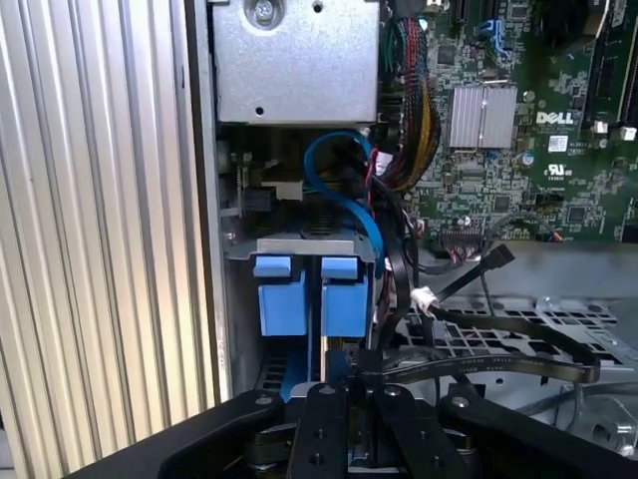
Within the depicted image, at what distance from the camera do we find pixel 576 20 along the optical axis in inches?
8.28

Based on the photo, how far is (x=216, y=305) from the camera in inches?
6.87

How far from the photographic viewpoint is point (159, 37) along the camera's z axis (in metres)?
0.305

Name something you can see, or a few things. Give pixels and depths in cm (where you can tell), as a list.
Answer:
- blue cable (358,212)
- disk (344,300): 18.4 cm
- flat black wire (520,324)

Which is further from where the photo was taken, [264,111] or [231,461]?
[264,111]

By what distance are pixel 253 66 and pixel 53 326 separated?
13.92 inches

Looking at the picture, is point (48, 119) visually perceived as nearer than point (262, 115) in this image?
No

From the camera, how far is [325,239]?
180 mm

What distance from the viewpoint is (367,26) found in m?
0.145

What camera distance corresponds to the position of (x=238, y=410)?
10.2cm

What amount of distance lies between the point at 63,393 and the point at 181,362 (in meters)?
0.132

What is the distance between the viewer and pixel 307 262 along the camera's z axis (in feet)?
0.631

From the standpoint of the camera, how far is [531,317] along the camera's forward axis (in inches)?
12.46

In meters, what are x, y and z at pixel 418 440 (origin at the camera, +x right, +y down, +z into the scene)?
(0.021, 0.042, 0.084)

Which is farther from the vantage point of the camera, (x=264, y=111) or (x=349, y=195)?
(x=349, y=195)

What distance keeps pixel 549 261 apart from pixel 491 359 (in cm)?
19.4

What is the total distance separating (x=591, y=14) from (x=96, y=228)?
0.383m

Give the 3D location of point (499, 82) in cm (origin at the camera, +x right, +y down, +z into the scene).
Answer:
(12.6, -11.2, 27.2)
